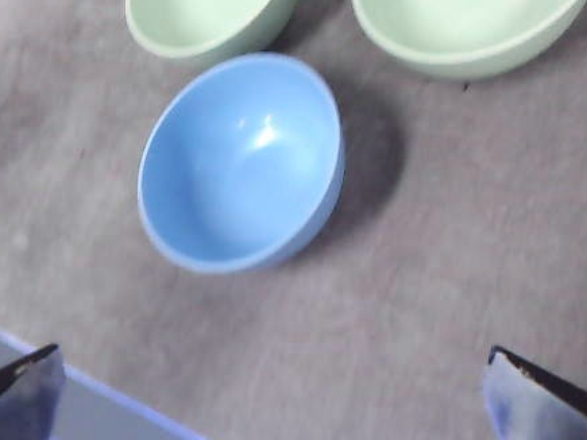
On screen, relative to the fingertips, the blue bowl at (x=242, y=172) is higher.
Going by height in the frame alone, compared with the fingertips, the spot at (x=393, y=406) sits lower.
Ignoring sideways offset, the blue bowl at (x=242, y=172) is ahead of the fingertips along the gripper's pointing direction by 29.2 centimeters.
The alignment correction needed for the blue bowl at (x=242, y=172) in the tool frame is 2.4 centimeters left and 3.3 centimeters down.
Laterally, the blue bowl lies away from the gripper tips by 2.4 centimeters left.
